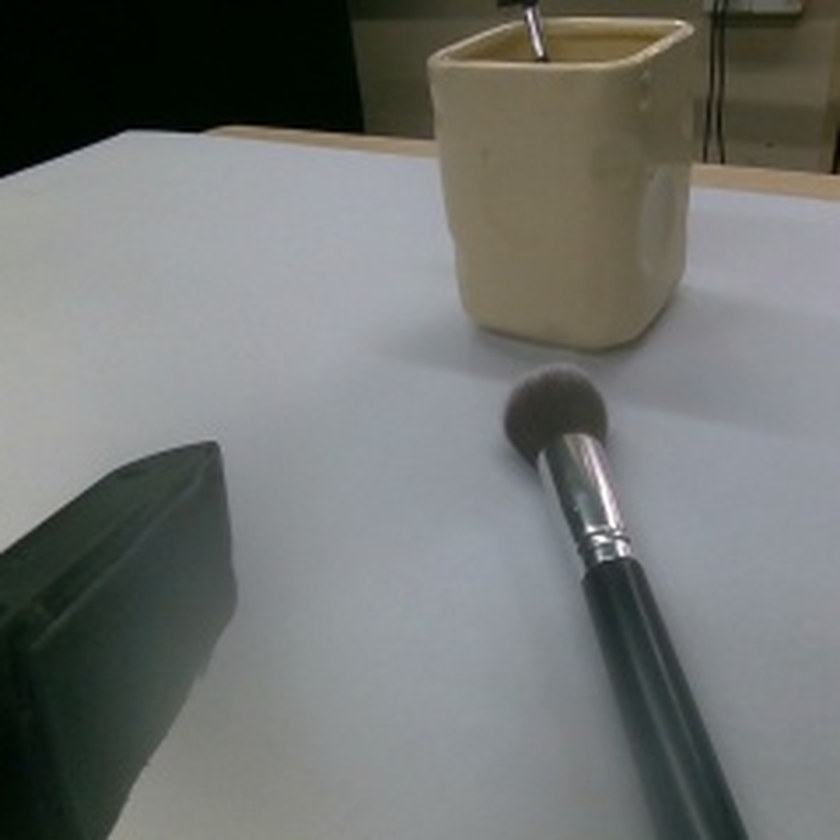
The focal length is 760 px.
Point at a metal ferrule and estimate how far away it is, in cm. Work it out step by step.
Location: (568, 463)
Endpoints: (554, 509), (611, 491)
Apparent size = sqrt((611 - 554)**2 + (509 - 491)**2) = 60 px
Physical size ~ 1.7 cm
Depth = focal length * physical size / apparent size = 760 * 1.7 / 60 = 21.5 cm
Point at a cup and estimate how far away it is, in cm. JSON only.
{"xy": [561, 131], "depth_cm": 24.9}
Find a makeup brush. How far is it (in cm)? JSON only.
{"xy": [554, 407], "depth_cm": 24.0}
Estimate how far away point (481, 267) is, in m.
0.30
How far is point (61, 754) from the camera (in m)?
0.06
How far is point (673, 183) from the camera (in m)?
0.29
